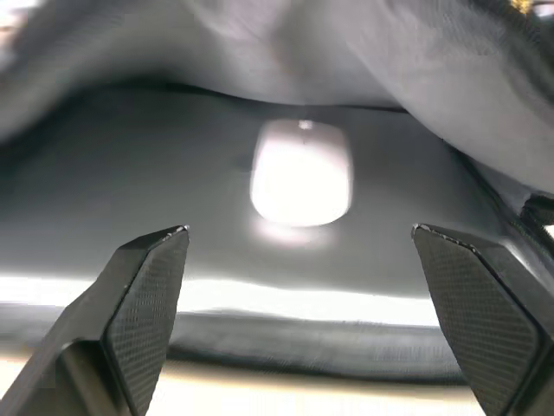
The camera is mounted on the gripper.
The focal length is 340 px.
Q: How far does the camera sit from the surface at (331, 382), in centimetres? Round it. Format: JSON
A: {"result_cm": 16}
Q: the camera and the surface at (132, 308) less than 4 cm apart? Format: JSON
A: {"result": false}
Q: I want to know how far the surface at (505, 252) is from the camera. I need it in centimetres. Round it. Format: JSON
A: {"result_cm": 7}
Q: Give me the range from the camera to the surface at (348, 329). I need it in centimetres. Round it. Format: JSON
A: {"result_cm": 18}
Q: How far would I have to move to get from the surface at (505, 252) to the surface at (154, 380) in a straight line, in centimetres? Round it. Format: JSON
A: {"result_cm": 8}
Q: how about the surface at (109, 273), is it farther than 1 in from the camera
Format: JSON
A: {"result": true}
